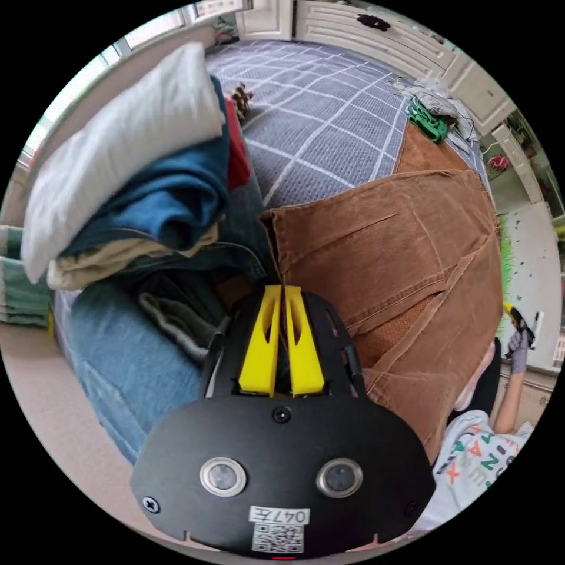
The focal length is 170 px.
Query: Could you estimate how far the brown pants seen at (382, 247) is from the camera (metres)? Tell me briefly.
Result: Looks like 0.386 m.
Query: Please report the distance between the lens and the surface at (359, 271). Measure in metres. Answer in a sentence.
Result: It's roughly 0.380 m from the lens.
Query: Let me know the depth of the surface at (345, 166). Measure in metres. Tell me briefly.
Result: Close to 0.407 m.
Query: I need to know which of the surface at (214, 293) and the surface at (145, 249) is farther from the camera. Answer in a sentence.
Result: That's the surface at (214, 293).
Query: Tell me how far it is between the surface at (359, 271) and the brown pants seen at (382, 247). Measure in metres. Answer in a sentence.
Result: The distance is about 0.102 m.
Query: Estimate the distance that separates the surface at (379, 300) and the surface at (387, 332). Measure in metres. Tell me briefly.
Result: Around 0.091 m.
